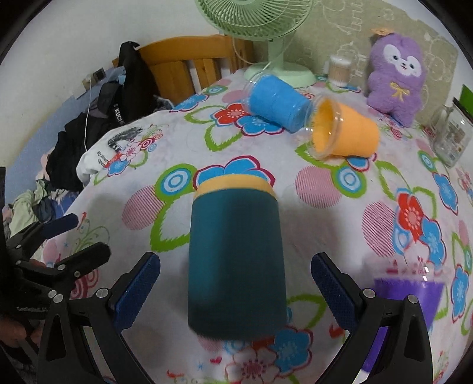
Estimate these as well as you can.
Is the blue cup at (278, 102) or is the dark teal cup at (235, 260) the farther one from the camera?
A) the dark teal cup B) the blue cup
B) the blue cup

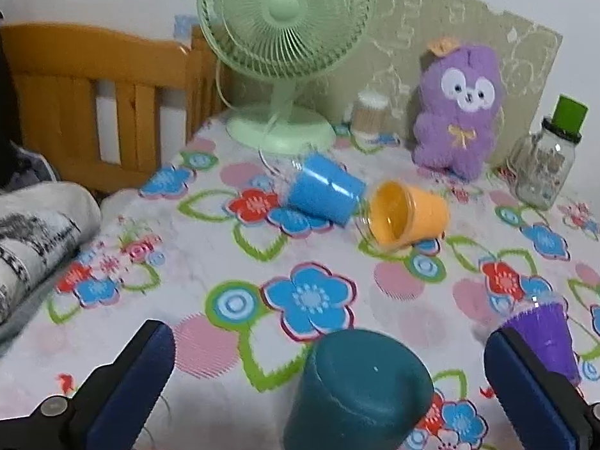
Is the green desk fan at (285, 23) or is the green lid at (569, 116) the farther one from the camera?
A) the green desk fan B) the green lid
B) the green lid

